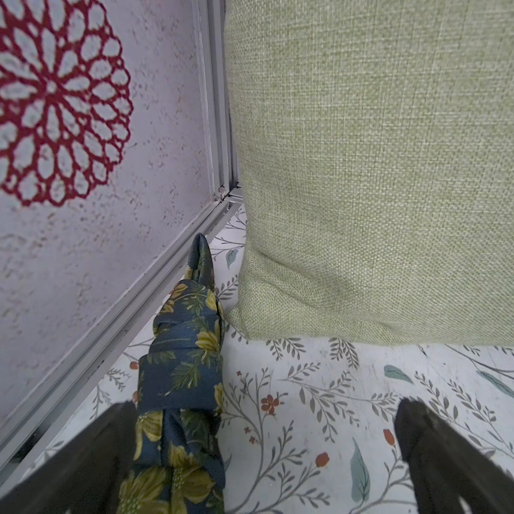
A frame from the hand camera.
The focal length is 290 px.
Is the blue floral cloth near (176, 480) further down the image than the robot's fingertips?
Yes.
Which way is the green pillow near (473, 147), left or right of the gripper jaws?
Right.
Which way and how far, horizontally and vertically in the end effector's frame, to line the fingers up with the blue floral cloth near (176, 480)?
Left 5.7cm, then down 9.8cm.
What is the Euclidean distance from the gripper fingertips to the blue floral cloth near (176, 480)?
Roughly 11.8cm.
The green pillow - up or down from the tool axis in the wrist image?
Up.
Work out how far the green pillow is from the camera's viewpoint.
Roughly 12.8cm.
